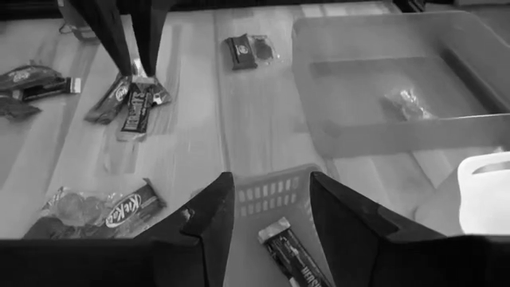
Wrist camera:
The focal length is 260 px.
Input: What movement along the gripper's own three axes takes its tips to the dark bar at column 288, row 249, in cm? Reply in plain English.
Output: For the tool tip to get to the dark bar at column 288, row 249, move it 2.0 cm right, 11.1 cm down and 8.3 cm forward.
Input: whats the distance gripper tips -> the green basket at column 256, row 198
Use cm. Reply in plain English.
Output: The separation between the fingertips and the green basket at column 256, row 198 measures 12.4 cm.
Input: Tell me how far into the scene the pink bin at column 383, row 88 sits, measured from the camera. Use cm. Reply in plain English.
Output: The distance from the camera to the pink bin at column 383, row 88 comes out to 36.0 cm.
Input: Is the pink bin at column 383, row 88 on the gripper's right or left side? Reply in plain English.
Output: The pink bin at column 383, row 88 lies to the gripper's right.
